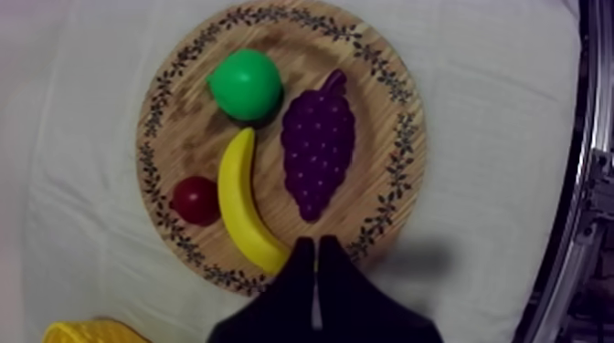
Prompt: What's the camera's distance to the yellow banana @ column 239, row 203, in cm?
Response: 33.3 cm

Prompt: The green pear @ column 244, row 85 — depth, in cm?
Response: 31.0 cm

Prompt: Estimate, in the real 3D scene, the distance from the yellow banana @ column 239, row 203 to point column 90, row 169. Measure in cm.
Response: 25.4 cm

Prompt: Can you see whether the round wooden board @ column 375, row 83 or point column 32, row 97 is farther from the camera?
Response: point column 32, row 97

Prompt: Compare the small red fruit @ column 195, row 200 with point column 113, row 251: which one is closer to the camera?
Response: the small red fruit @ column 195, row 200

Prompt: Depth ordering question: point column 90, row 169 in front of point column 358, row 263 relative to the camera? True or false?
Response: false

